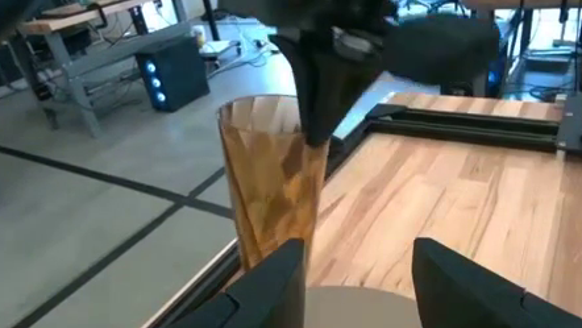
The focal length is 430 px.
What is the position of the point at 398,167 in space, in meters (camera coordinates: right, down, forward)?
(0.168, 0.006, 0.658)

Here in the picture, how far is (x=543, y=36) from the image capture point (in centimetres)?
321.6

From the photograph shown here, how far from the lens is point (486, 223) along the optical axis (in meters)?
0.509

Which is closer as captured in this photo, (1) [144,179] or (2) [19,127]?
(1) [144,179]

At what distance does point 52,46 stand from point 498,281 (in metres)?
3.573

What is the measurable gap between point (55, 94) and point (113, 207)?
1.735m

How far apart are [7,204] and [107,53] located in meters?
1.356

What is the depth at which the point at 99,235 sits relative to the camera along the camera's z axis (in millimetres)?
2178

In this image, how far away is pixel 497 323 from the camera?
0.204ft

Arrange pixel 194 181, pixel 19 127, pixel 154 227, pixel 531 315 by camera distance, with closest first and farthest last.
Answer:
pixel 531 315 → pixel 154 227 → pixel 194 181 → pixel 19 127

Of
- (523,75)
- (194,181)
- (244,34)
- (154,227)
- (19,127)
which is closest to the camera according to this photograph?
(154,227)

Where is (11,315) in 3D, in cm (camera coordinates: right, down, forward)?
(-113.1, 61.6, 177.3)

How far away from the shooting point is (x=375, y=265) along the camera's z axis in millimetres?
482

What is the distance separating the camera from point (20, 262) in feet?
6.859

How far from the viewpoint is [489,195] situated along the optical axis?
0.556m

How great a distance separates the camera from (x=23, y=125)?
387.2cm

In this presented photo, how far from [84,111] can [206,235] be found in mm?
1837

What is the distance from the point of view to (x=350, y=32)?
270 mm

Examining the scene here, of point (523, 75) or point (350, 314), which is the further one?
point (523, 75)

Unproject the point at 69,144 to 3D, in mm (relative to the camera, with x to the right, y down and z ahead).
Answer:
(-1658, -144, 3333)

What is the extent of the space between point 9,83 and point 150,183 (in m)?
2.929

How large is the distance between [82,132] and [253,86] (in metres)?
1.432
